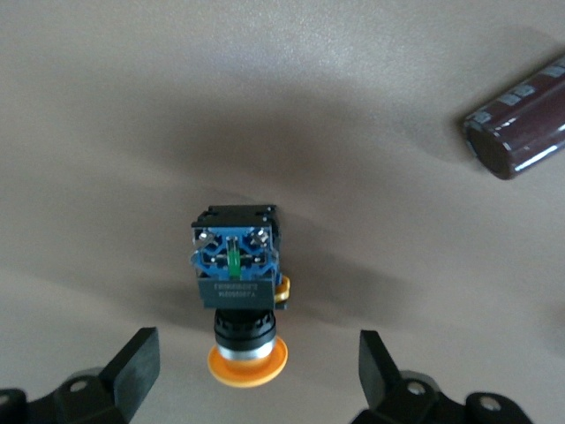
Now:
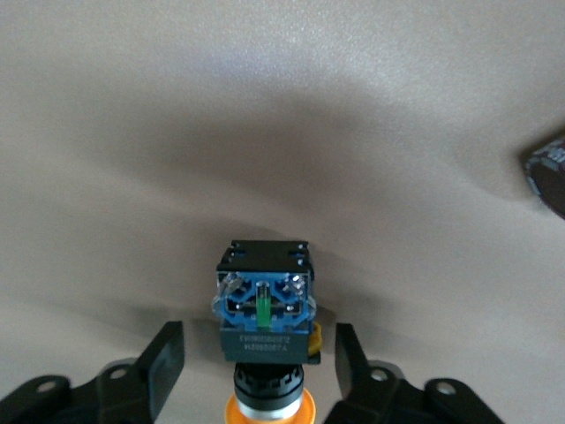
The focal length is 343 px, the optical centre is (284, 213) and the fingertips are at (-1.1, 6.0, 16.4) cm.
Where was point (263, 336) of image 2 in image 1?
[234, 284]
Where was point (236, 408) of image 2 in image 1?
[217, 354]
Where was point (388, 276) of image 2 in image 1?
[356, 239]
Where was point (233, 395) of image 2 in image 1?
[215, 344]
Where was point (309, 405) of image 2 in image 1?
[282, 350]
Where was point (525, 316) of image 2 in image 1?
[474, 269]
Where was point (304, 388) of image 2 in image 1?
[276, 335]
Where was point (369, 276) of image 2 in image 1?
[344, 243]
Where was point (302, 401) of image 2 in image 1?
[275, 345]
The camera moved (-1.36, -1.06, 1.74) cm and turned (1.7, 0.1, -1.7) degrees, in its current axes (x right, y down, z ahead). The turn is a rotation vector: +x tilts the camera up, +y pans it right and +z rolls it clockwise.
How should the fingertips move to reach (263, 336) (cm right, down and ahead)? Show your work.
Same point in image 1: (234, 284)
Lens distortion: small
With the camera's turn undone = (234, 284) rotated by (-1.7, -0.1, 1.7) degrees = (231, 293)
Parallax in y = 293 - 336 = -43 px
Pixels from centre = 293 - 213 = 80 px
Depth = (focal length * move down - pixels from centre * move ahead) / parallax = (343 * (-1.06) - 80 * 1.74) / (-43) = (-363.58 - 139.2) / (-43) = -502.78 / (-43) = 11.7 cm
Right of the camera = (x - centre x) * depth / focal length = (263 - 284) * 11.7 / 343 = -0.7 cm
Down from the camera = (y - centre y) * depth / focal length = (336 - 213) * 11.7 / 343 = 4.2 cm
From the fingertips = (right, down, depth) - fingertips = (-0.7, 4.2, 11.7) - (-1.1, 6.0, 16.4) = (0.4, -1.8, -4.7) cm
Between the fingers? no
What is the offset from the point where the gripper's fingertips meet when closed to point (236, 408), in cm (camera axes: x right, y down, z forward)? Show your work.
Same point in image 1: (217, 354)
Lens distortion: small
With the camera's turn undone = (217, 354) rotated by (-1.7, -0.1, 1.7) degrees = (211, 364)
Parallax in y = 364 - 408 = -44 px
Pixels from centre = 364 - 213 = 151 px
Depth = (focal length * move down - pixels from centre * move ahead) / parallax = (343 * (-1.06) - 151 * 1.74) / (-44) = (-363.58 - 262.74) / (-44) = -626.32 / (-44) = 14.2 cm
Right of the camera = (x - centre x) * depth / focal length = (236 - 284) * 14.2 / 343 = -2.0 cm
Down from the camera = (y - centre y) * depth / focal length = (408 - 213) * 14.2 / 343 = 8.1 cm
From the fingertips = (right, down, depth) - fingertips = (-2.0, 8.1, 14.2) - (-1.1, 6.0, 16.4) = (-0.9, 2.1, -2.2) cm
Between the fingers? no
